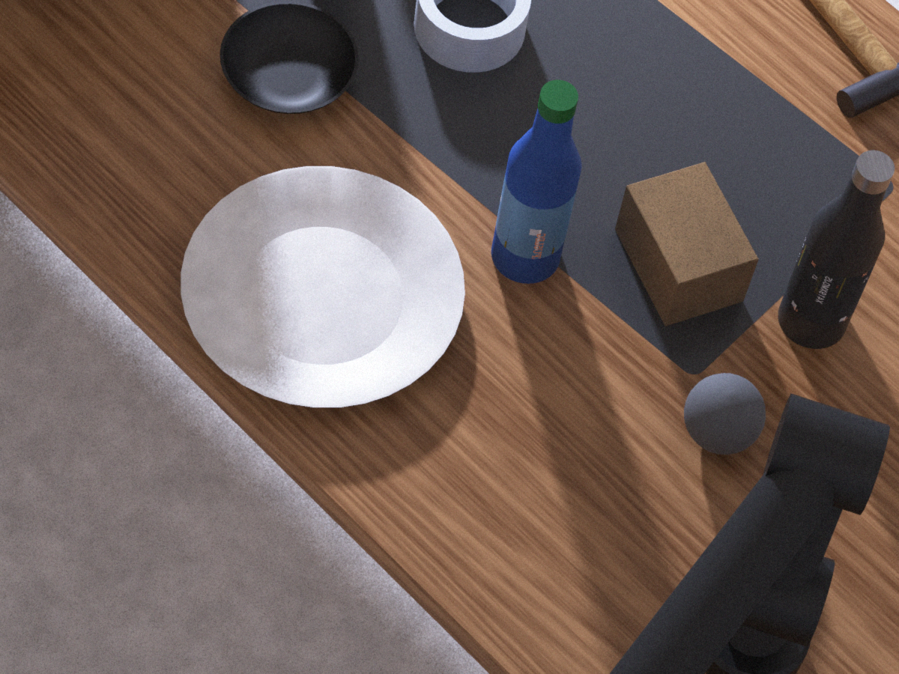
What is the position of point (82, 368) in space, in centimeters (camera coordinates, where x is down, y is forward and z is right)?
(3.9, 305.7, -45.6)

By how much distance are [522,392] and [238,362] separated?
23.7 cm

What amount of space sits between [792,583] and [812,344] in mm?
325

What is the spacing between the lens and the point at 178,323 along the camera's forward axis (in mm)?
2056

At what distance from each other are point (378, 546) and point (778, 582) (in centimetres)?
33.3

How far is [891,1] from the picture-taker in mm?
3469

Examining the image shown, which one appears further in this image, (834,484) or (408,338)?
(408,338)

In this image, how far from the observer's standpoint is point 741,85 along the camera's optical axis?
7.329 ft

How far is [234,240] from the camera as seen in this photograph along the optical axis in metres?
2.090

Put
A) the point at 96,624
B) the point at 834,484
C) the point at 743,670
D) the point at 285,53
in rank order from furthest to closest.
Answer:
the point at 96,624 → the point at 285,53 → the point at 743,670 → the point at 834,484

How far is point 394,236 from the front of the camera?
6.916 feet

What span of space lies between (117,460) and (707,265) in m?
1.151

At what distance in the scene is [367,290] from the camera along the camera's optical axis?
6.839 feet

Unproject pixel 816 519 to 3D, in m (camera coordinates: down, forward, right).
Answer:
(0.130, 1.756, 0.262)

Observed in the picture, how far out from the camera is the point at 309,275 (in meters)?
2.087

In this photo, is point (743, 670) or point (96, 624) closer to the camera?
point (743, 670)

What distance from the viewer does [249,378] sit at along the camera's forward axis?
2013 millimetres
